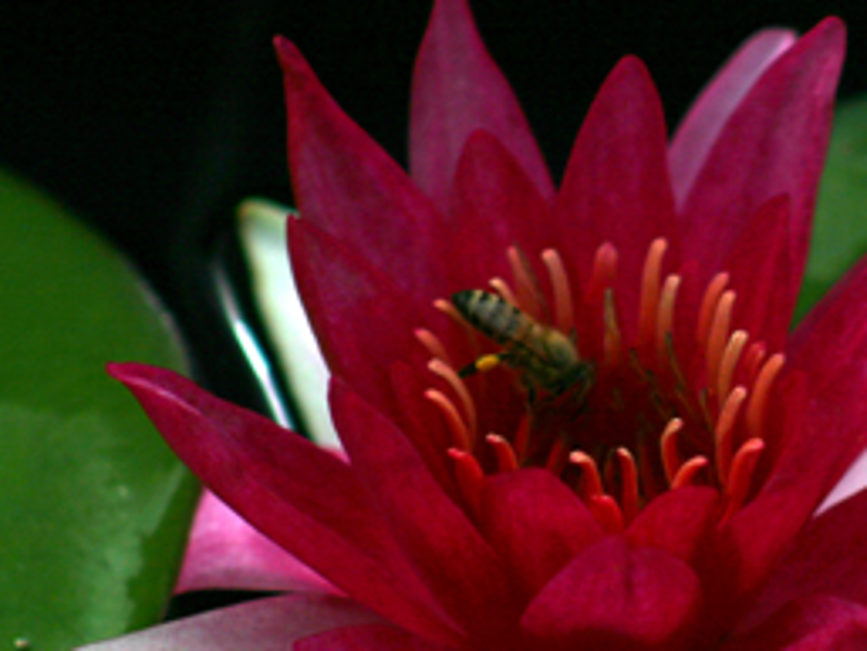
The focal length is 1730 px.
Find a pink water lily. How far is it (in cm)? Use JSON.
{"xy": [639, 494], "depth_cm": 15.8}
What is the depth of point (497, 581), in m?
0.139
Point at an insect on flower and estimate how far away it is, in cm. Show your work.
Pixel: (524, 349)
Edges: (453, 295), (585, 392)
Apparent size = sqrt((585 - 453)**2 + (392 - 295)**2) = 164 px
Real size ~ 1.4 cm
Depth = focal length * real size / apparent size = 1730 * 1.4 / 164 = 14.8 cm
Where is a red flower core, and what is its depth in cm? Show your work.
Pixel: (602, 382)
Edges: (430, 359), (774, 406)
Apparent size = sqrt((774 - 430)**2 + (406 - 359)**2) = 347 px
Real size ~ 3.1 cm
Depth = focal length * real size / apparent size = 1730 * 3.1 / 347 = 15.5 cm
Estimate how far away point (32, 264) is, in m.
0.191
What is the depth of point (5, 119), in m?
0.227
